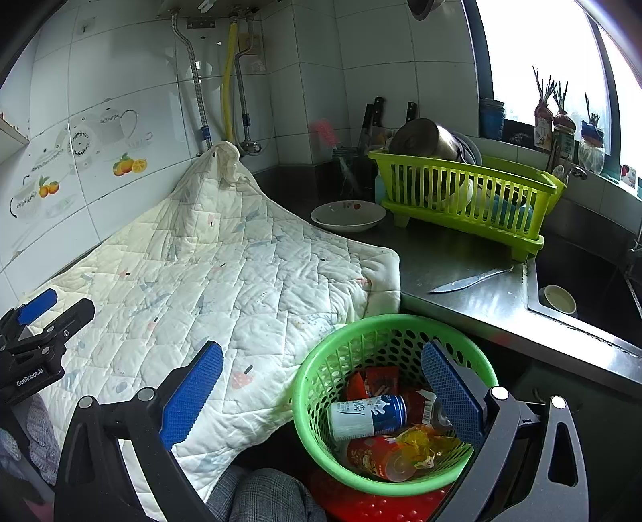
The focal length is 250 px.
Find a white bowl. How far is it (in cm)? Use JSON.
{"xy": [353, 216], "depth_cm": 63.0}
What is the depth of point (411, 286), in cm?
38.5
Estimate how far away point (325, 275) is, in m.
0.412
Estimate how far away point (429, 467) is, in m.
0.229
